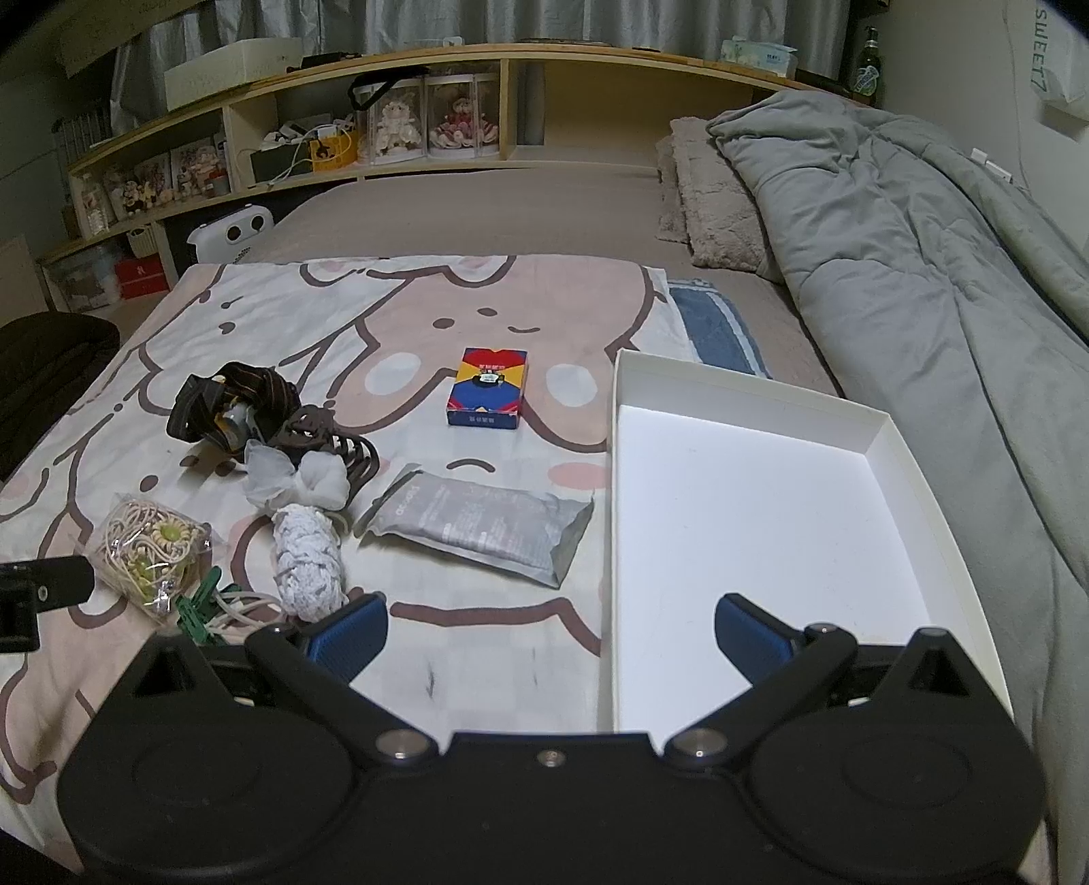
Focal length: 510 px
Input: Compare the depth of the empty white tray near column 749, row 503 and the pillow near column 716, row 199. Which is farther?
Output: the pillow
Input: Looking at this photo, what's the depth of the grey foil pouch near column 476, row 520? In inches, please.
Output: 12.8 inches
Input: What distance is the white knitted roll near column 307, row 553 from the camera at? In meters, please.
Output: 0.270 meters
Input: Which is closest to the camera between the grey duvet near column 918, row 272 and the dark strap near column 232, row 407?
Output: the dark strap
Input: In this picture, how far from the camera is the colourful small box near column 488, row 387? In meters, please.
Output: 0.425 meters
